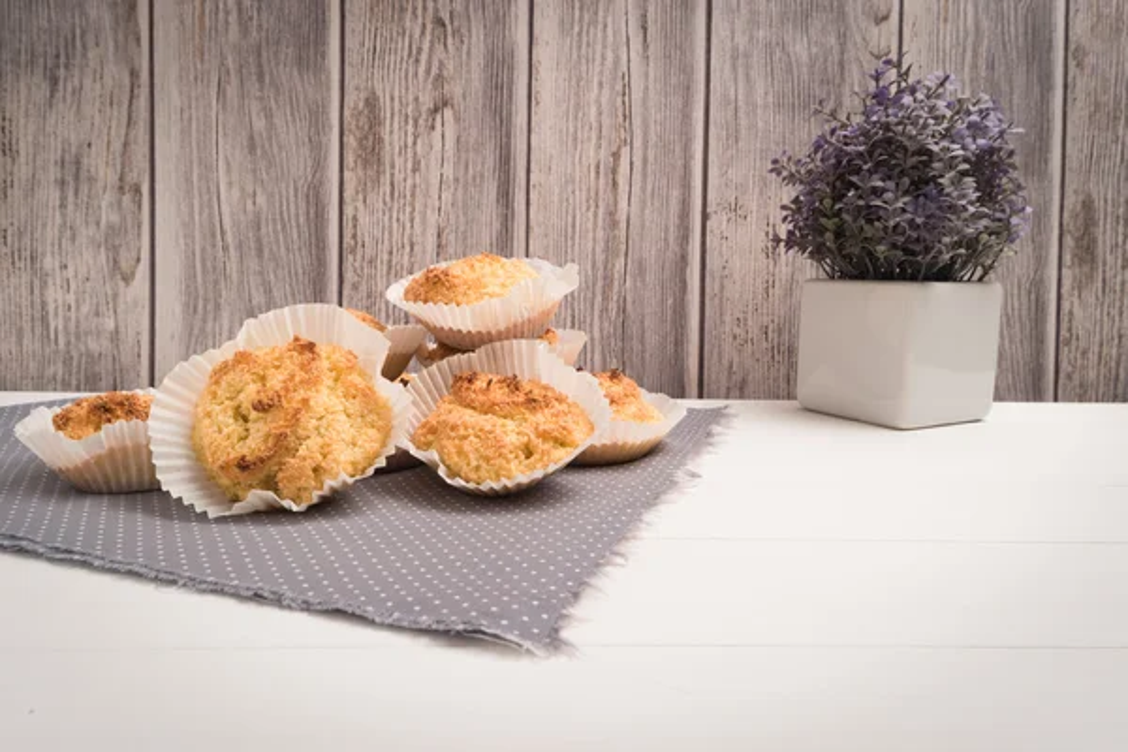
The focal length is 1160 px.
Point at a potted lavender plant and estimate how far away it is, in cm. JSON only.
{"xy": [901, 252], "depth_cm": 46.9}
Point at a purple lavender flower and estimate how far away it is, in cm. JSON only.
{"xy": [905, 185], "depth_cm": 46.4}
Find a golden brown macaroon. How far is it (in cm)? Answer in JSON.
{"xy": [288, 420], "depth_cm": 34.2}
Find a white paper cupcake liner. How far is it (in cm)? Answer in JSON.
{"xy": [250, 337], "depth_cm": 37.7}
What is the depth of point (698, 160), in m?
0.56
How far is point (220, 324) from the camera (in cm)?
55.6
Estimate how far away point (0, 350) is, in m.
0.55
